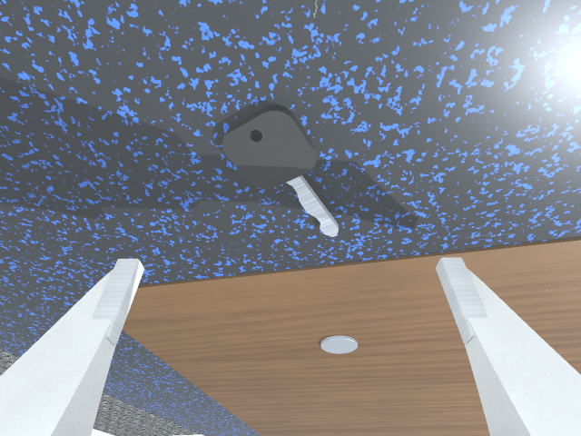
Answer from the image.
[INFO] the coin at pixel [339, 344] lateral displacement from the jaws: 3 centimetres to the right.
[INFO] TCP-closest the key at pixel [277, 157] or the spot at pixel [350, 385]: The key at pixel [277, 157].
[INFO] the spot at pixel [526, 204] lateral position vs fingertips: 9 centimetres to the right.
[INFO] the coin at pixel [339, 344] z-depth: 20 centimetres.
